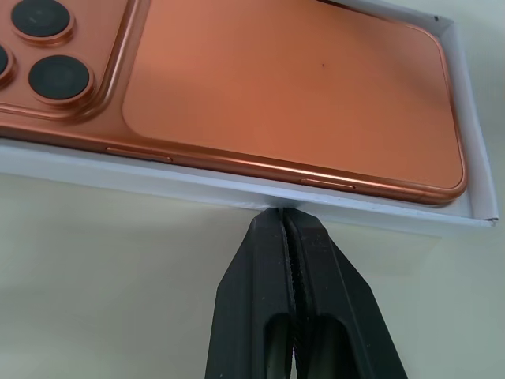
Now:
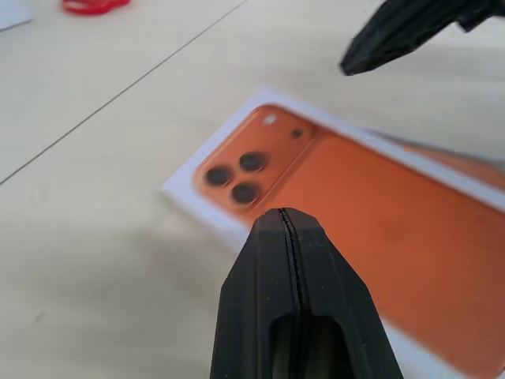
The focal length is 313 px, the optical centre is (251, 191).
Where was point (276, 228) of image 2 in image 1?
on the gripper
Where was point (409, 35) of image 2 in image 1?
out of view
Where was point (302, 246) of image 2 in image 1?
on the gripper
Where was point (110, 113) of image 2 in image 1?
out of view
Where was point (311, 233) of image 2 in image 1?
on the gripper
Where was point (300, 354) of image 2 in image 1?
on the gripper
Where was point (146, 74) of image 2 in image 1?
out of view
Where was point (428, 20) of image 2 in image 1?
out of view
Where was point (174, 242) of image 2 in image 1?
out of view
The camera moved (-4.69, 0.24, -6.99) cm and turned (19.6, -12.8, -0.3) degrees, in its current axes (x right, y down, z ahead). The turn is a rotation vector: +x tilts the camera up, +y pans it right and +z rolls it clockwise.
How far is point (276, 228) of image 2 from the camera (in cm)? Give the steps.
Match in image 1: it moves with the camera, so can't triangulate
Estimated depth ≈ 7.8 cm
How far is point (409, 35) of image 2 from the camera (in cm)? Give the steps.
Match in image 1: out of view, so can't triangulate
Estimated depth ≈ 16.0 cm
